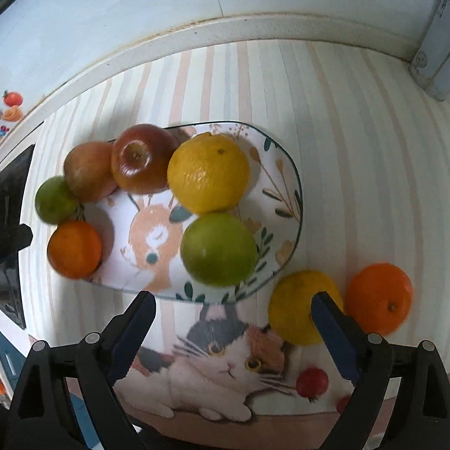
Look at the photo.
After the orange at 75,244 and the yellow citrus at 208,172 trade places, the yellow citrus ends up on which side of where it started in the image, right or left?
Left

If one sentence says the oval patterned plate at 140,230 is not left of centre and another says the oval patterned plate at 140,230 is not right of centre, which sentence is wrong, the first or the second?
The first

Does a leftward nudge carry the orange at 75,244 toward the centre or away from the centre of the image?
Away from the centre

